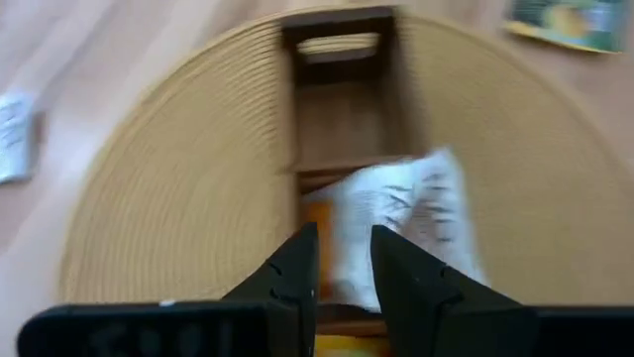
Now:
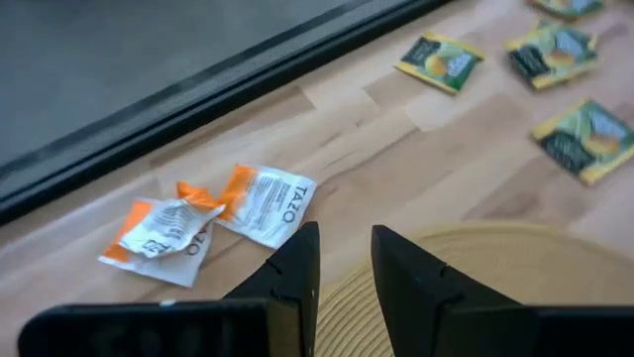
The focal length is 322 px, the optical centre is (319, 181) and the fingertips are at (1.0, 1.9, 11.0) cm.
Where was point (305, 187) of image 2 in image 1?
[16, 100]
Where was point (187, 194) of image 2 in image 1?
out of view
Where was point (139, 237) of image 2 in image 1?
out of view
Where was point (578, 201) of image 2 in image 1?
out of view
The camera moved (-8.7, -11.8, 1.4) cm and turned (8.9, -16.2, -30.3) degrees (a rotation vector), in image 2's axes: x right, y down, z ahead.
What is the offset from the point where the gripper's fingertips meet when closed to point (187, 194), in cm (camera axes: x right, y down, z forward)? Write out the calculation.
In image 1: out of view, so can't triangulate
Estimated depth ≈ 27.3 cm
Right of the camera = (x - centre x) * depth / focal length = (187 - 319) * 27.3 / 322 = -11.2 cm
Down from the camera = (y - centre y) * depth / focal length = (194 - 181) * 27.3 / 322 = 1.1 cm
From the fingertips = (right, down, depth) - fingertips = (-11.2, 1.1, 27.3) - (1.0, 1.9, 11.0) = (-12.2, -0.8, 16.3) cm
Between the fingers? no
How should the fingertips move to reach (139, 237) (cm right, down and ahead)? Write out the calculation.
In image 1: out of view, so can't triangulate
Estimated depth ≈ 26.6 cm
Right of the camera ≈ -15.1 cm
Down from the camera ≈ 4.6 cm
From the fingertips = (right, down, depth) - fingertips = (-15.1, 4.6, 26.6) - (1.0, 1.9, 11.0) = (-16.1, 2.7, 15.6) cm
Between the fingers? no
